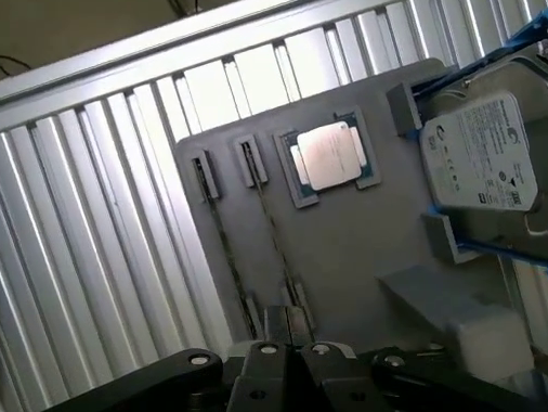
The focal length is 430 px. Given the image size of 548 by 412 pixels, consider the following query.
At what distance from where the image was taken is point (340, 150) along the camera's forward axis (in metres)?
0.306

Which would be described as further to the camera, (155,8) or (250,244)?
(155,8)

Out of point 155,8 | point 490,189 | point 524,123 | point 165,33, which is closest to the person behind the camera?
point 524,123

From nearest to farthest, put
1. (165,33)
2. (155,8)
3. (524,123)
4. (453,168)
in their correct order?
(524,123) → (453,168) → (165,33) → (155,8)

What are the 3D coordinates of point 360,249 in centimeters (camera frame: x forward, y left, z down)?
(32.3, -6.4, 3.3)

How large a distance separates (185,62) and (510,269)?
29.6cm

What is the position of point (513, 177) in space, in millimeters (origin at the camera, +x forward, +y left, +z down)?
(217, -119, -14)

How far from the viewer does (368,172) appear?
0.310 m

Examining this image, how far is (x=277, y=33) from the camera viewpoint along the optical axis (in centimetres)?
32.1

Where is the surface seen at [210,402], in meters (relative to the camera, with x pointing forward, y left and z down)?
(0.103, 0.016, 0.048)

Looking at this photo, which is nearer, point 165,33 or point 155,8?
point 165,33

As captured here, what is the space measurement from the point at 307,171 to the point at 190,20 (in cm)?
14.4

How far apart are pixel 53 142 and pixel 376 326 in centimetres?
28.5

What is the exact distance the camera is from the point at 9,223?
1.055ft

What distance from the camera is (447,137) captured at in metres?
0.268

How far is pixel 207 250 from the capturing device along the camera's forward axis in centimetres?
32.5

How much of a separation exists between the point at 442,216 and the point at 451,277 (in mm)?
62

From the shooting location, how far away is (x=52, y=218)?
32.3cm

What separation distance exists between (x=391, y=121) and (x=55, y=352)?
31.7 cm

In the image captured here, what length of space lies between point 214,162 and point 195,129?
3.0 cm

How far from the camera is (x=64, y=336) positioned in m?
0.328

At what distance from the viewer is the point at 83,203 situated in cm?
32.3

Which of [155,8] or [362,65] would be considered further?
[155,8]
